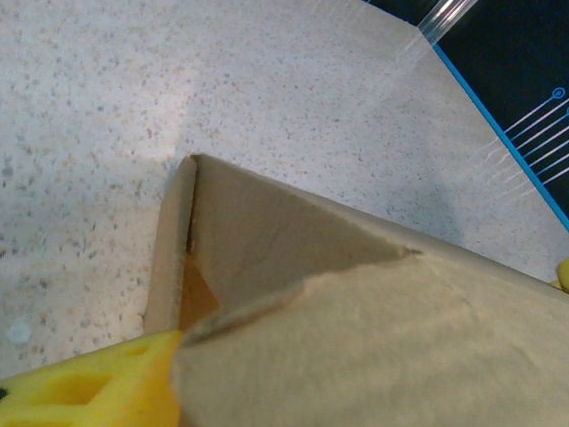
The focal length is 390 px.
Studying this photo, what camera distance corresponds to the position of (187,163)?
167 mm

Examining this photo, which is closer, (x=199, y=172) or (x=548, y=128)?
(x=199, y=172)

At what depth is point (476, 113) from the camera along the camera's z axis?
0.616 meters

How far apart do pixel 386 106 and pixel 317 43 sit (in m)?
0.102

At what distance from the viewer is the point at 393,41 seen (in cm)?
58.0

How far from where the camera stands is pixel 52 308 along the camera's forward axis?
0.149 meters

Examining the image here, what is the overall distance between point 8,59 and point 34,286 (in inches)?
4.93

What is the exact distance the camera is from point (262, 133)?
280 millimetres

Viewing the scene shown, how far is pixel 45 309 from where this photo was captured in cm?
14.7

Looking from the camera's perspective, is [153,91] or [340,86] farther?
[340,86]

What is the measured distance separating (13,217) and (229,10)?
27.7 cm

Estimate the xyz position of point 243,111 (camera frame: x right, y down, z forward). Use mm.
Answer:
(-30, -74, 281)

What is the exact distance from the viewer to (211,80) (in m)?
0.280

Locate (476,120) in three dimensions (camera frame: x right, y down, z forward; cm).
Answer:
(29.8, -14.4, 59.6)

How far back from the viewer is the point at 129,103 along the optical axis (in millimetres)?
226

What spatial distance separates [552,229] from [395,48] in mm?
333

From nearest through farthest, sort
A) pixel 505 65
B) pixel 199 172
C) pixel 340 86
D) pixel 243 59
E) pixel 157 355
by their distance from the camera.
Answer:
pixel 157 355
pixel 199 172
pixel 243 59
pixel 340 86
pixel 505 65
